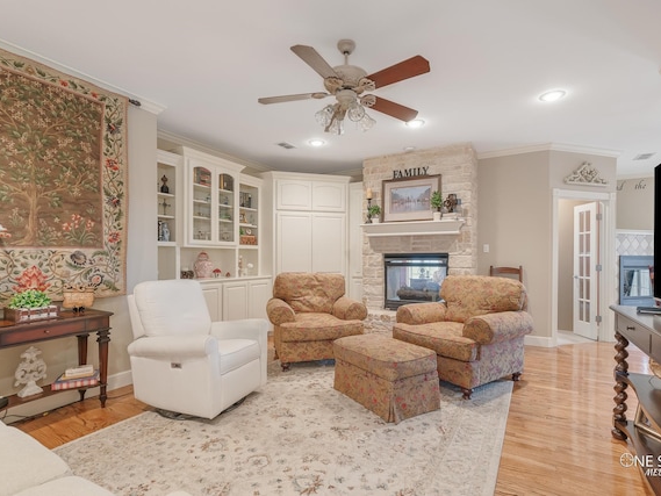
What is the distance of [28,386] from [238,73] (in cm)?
268

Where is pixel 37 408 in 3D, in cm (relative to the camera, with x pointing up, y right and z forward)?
(-116, -212, 259)

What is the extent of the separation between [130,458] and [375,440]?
1422mm

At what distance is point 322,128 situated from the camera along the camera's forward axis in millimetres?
3952

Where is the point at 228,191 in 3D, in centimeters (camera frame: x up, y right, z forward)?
(76, -136, 468)

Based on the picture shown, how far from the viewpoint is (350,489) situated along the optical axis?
1.71 meters

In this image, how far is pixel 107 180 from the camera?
298 cm

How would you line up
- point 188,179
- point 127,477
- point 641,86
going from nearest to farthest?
point 127,477 < point 641,86 < point 188,179

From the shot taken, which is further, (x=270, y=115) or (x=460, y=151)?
(x=460, y=151)

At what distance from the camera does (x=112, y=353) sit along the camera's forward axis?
3.08m

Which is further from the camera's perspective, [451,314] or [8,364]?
[451,314]

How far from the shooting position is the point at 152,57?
2559 mm

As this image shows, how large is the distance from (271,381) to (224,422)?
80cm

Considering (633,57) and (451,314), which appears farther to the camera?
(451,314)

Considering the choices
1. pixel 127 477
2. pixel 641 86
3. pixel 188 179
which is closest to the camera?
pixel 127 477

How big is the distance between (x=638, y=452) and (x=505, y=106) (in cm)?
281

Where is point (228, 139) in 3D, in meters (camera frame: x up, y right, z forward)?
(1.34, -1.26, 4.36)

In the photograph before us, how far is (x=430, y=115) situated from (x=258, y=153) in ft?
8.26

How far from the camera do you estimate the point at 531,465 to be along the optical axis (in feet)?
6.22

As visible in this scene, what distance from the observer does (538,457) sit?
197cm

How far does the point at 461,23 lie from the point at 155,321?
290cm

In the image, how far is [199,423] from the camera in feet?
7.88

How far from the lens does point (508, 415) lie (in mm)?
2494
